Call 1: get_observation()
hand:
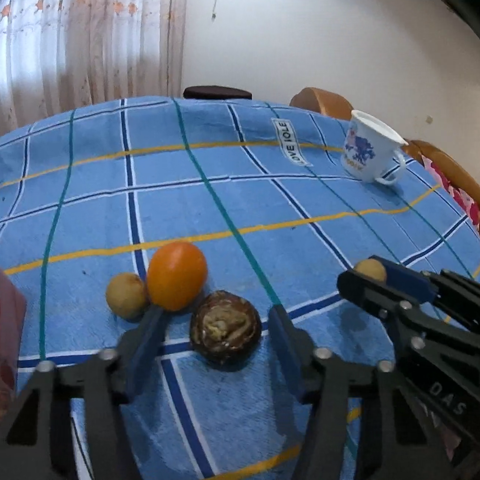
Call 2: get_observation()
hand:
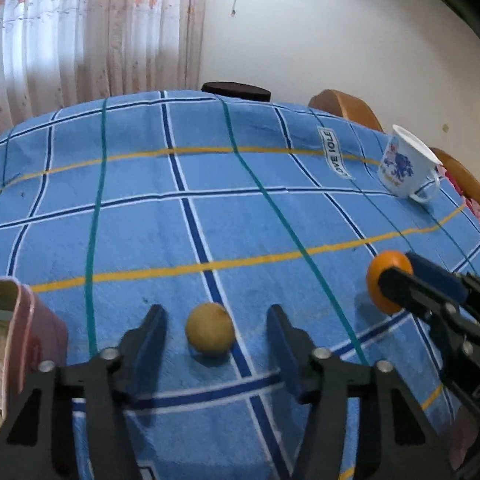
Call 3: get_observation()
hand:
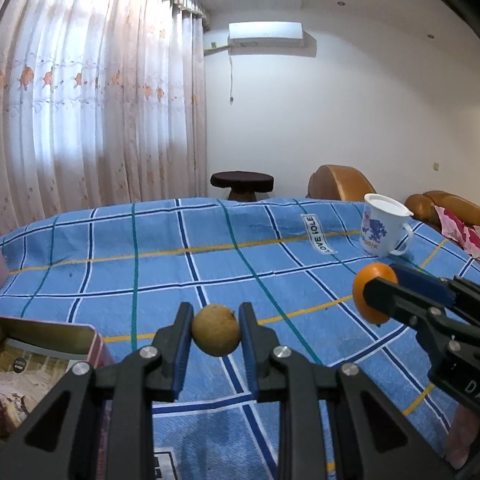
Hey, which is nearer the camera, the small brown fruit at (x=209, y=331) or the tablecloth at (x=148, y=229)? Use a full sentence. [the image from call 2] Between the tablecloth at (x=148, y=229) and the small brown fruit at (x=209, y=331), the nearer to the camera turns out to be the small brown fruit.
